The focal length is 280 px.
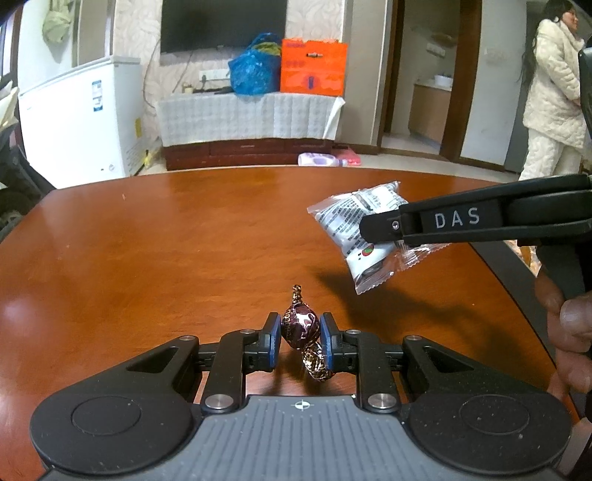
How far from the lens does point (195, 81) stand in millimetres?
1845

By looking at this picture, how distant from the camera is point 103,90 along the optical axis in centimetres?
118.3

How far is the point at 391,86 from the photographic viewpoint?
3.183 meters

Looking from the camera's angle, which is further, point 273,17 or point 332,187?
point 273,17

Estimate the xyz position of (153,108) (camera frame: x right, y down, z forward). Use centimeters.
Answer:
(-120.3, -116.6, 185.3)

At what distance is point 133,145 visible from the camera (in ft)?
5.510

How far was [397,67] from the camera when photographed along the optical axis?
3.056 meters

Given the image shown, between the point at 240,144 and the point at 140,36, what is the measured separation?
1387mm

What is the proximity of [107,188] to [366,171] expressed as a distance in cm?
49.9

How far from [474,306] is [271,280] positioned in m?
0.205

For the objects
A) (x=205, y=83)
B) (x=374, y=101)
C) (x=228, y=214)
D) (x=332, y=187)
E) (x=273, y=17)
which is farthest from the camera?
(x=374, y=101)

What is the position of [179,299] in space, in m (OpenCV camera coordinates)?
(-0.107, 0.044, 0.230)

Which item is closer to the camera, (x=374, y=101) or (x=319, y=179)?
(x=319, y=179)

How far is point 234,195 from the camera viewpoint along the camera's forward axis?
40.1 centimetres

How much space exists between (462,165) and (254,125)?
234.6 centimetres

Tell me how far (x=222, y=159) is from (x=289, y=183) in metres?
1.613

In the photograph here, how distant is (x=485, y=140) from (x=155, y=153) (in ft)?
11.683

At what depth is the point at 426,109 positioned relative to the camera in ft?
10.366

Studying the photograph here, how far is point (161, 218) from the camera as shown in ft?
1.121

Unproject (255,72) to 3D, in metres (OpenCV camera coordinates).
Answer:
(-0.286, -1.157, 1.540)

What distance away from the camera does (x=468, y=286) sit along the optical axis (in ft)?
0.854

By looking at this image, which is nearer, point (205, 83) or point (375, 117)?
point (205, 83)

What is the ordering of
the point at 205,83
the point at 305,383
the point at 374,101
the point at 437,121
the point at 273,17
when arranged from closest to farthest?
the point at 305,383 < the point at 273,17 < the point at 205,83 < the point at 374,101 < the point at 437,121
